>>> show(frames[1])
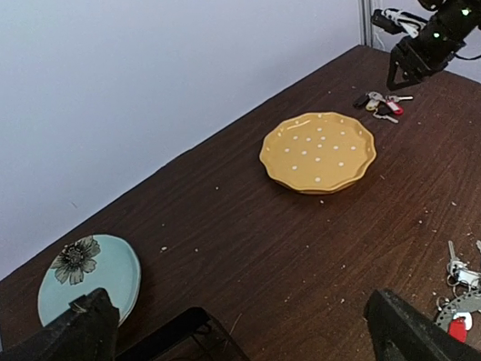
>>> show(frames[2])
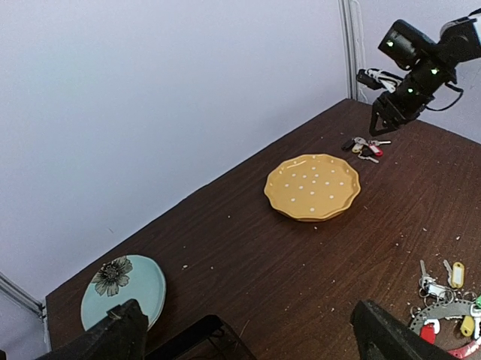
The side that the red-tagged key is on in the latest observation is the right.
